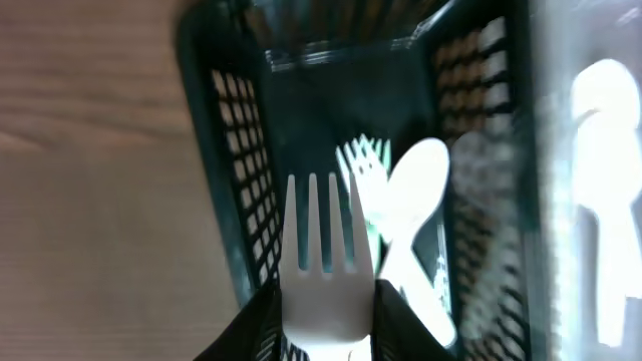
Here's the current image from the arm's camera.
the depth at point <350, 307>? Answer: The camera is 83 mm from point <350, 307>.
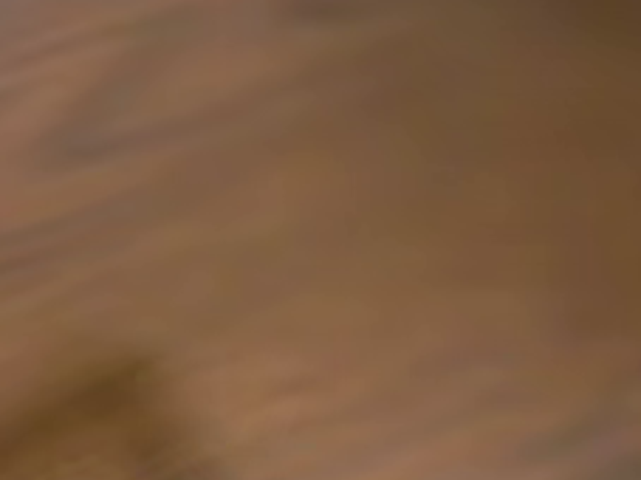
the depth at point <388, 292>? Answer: The camera is 415 mm from point <388, 292>.
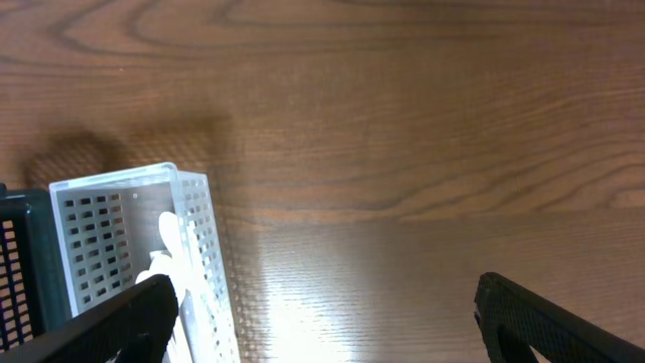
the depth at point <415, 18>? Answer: The camera is 355 mm from point <415, 18>.
